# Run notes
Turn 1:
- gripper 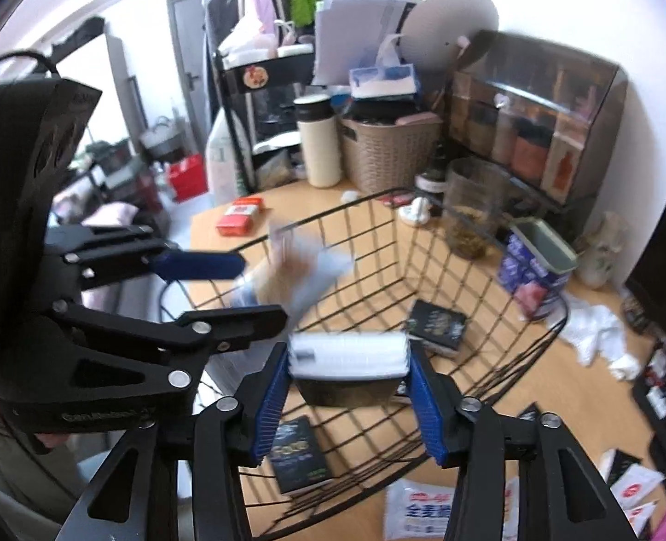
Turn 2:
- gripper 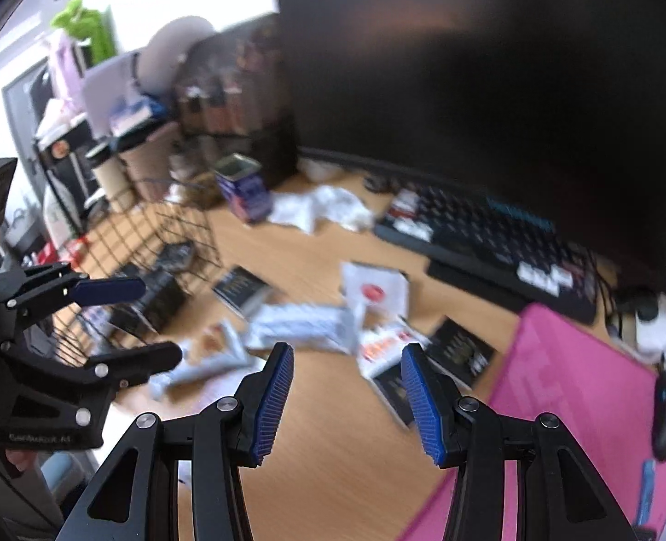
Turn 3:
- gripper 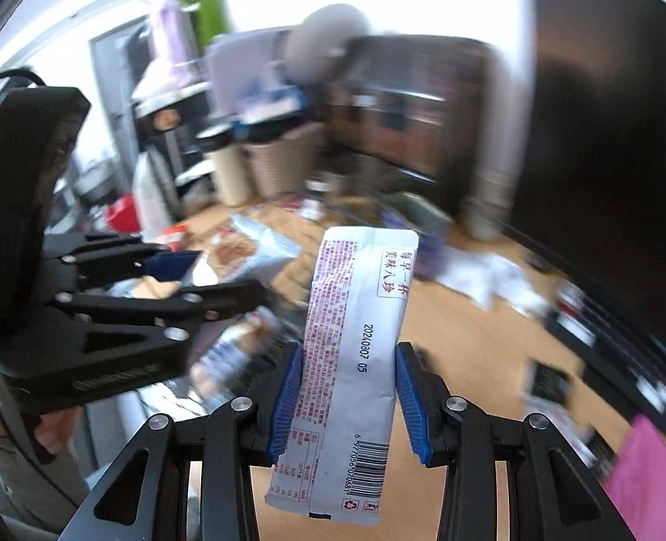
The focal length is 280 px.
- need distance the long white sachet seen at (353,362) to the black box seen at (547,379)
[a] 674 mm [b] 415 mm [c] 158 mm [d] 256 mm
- d
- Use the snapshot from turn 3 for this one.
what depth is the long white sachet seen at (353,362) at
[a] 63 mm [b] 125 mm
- b
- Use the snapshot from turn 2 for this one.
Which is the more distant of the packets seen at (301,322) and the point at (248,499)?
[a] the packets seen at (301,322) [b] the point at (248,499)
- a
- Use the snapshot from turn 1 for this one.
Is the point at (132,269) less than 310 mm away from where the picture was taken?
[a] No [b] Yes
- b
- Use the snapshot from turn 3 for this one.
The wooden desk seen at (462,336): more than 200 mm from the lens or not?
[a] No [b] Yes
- b
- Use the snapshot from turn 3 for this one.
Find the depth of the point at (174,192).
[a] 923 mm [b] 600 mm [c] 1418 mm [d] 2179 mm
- b
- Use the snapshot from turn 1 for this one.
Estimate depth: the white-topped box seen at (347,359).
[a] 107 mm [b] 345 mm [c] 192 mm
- a
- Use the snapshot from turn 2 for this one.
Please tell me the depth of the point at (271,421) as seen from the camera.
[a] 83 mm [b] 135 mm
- a
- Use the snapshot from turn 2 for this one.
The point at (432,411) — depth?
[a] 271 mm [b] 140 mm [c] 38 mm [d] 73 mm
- d
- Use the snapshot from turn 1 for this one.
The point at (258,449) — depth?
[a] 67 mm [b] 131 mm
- a
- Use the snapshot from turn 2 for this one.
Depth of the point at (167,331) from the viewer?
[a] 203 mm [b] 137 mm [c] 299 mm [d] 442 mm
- c
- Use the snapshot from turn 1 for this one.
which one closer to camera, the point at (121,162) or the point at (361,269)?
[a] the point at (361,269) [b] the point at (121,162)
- a
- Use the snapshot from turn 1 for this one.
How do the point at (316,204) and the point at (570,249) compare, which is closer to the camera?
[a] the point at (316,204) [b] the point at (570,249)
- b
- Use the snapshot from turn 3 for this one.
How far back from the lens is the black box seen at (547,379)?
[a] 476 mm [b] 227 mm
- b
